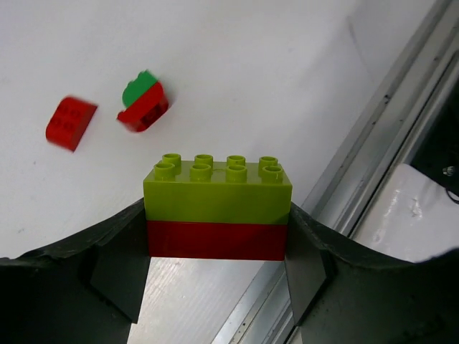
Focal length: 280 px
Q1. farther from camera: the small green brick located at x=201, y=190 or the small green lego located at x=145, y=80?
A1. small green lego

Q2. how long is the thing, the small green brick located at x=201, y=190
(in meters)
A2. 0.064

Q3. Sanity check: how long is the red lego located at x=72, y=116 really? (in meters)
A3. 0.057

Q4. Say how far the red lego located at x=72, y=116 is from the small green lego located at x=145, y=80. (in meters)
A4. 0.092

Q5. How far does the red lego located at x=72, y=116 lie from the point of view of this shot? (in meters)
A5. 0.313

